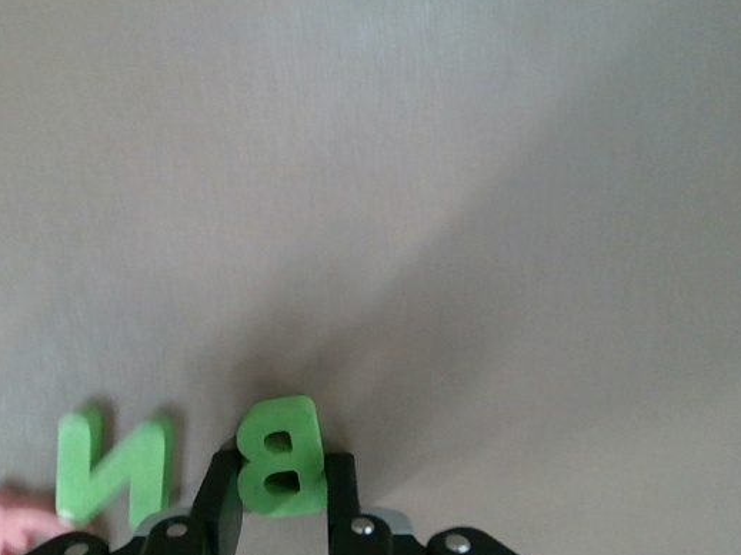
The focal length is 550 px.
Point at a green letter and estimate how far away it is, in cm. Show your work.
Location: (89, 480)
Edge pixels: (57, 464), (171, 471)
Size in pixels = sqrt((171 - 57)^2 + (471 - 464)^2) = 114 px
True size ≈ 3.1 cm
Depth = focal length * true size / size in pixels = 550 * 3.1 / 114 = 15.0 cm
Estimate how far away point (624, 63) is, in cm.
14.1
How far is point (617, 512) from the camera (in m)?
0.158
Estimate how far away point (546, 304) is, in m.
0.150
